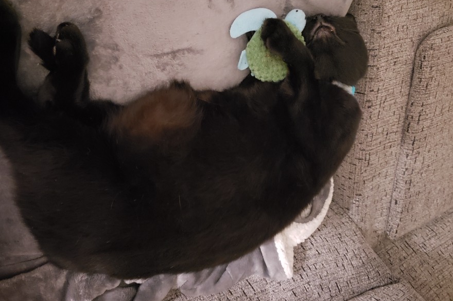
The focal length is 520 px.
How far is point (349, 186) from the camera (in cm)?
89.5
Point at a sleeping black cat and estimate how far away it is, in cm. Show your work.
Position in the image: (166, 147)
Opposite edges: (4, 150), (352, 140)
Span in the image = sqrt((352 - 4)**2 + (150 - 140)**2) = 348 px
Real span ~ 40.5 cm
Depth = focal length * real span / span in the image = 520 * 40.5 / 348 = 60.5 cm
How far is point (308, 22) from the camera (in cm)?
70.0
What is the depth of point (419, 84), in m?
0.819
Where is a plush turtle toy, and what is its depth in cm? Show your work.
Position in the image: (258, 48)
Opposite edges: (258, 79), (269, 10)
Span in the image = sqrt((269 - 258)**2 + (79 - 10)**2) = 70 px
Real span ~ 9.1 cm
Depth = focal length * real span / span in the image = 520 * 9.1 / 70 = 67.6 cm
